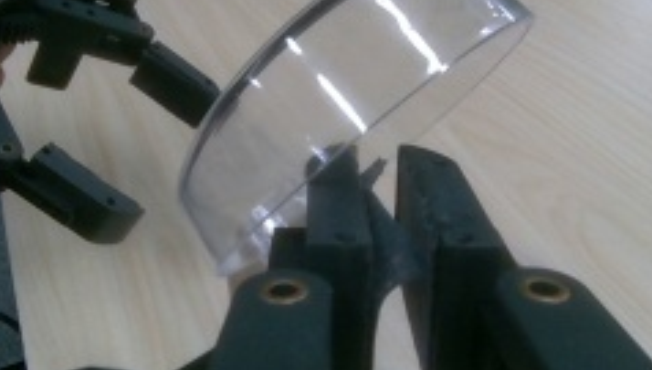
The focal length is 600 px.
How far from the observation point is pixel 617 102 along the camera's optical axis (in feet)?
1.211

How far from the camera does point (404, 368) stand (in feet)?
0.780

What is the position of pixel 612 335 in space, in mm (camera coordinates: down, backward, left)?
(16, -64, -30)

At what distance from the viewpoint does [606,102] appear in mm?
369

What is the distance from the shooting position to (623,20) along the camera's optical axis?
44.2 cm

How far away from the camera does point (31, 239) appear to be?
0.934 ft

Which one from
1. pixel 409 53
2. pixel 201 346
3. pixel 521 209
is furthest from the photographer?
pixel 521 209

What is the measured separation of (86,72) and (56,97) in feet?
0.095

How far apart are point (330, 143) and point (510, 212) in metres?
0.225

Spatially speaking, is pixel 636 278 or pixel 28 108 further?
pixel 28 108

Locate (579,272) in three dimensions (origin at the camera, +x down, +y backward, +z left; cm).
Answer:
(4.0, -27.3, -11.5)

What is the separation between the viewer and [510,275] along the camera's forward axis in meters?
0.076

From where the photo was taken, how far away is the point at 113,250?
282mm

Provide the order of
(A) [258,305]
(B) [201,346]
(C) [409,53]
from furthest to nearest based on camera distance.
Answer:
(B) [201,346] → (C) [409,53] → (A) [258,305]

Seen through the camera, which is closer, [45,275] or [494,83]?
[45,275]

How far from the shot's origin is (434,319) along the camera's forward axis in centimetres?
8.1

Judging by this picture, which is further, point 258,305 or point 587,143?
point 587,143

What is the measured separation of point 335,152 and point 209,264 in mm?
197

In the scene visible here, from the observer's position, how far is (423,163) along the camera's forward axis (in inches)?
4.13

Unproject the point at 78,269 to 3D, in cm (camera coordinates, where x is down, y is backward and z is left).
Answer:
(3.9, -27.3, 11.4)

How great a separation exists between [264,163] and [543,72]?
1.093 feet

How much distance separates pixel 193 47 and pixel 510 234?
0.807 feet

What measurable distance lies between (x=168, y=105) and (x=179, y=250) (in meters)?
0.069
